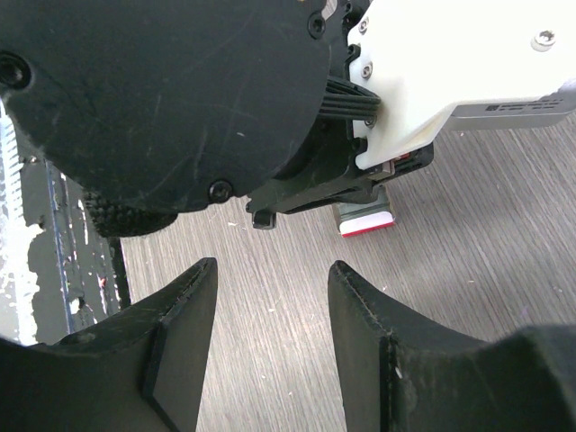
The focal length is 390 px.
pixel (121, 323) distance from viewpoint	8.3 centimetres
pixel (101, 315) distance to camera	35.4 centimetres
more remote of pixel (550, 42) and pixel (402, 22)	pixel (402, 22)
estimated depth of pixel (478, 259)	25.8 centimetres
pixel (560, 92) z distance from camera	11.2 centimetres
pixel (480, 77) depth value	11.2 centimetres
